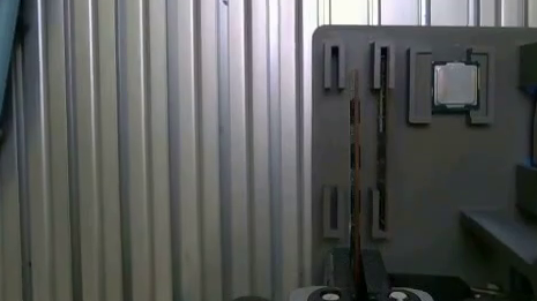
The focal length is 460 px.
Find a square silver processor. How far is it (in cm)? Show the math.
Pixel: (455, 78)
Endpoints: (455, 62), (455, 107)
Span in the image = 107 - 62 = 45 px
True span ~ 3.3 cm
Depth = focal length * true span / span in the image = 460 * 3.3 / 45 = 33.7 cm
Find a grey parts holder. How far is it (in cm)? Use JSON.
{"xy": [453, 162], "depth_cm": 34.9}
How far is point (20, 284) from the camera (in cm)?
35.5
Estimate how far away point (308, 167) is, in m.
0.355
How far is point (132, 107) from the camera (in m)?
0.352
